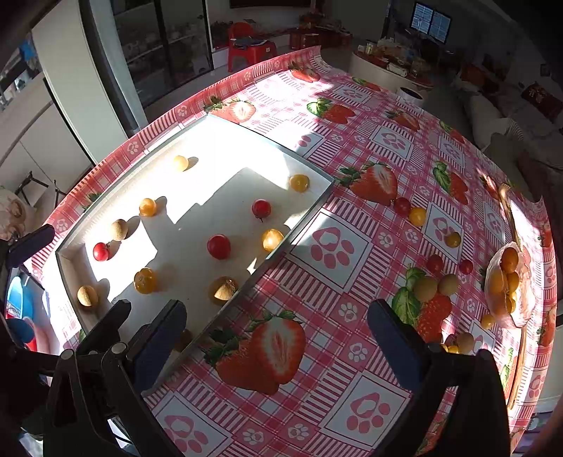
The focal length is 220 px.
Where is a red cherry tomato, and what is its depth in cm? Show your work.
Position in the image: (217, 245)
Opposite edges: (218, 234), (218, 259)
Size in the image = 259 − 234 = 25 px
Physical size ≈ 2.3 cm
Depth = focal length × physical size ÷ size in the image = 220 × 2.3 ÷ 25 = 20.2 cm
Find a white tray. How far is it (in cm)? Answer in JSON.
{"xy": [241, 167], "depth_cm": 25.6}
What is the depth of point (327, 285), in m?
0.199
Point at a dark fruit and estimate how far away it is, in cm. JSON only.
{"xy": [100, 251], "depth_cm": 18.3}
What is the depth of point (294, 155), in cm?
22.7
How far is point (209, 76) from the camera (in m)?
1.547
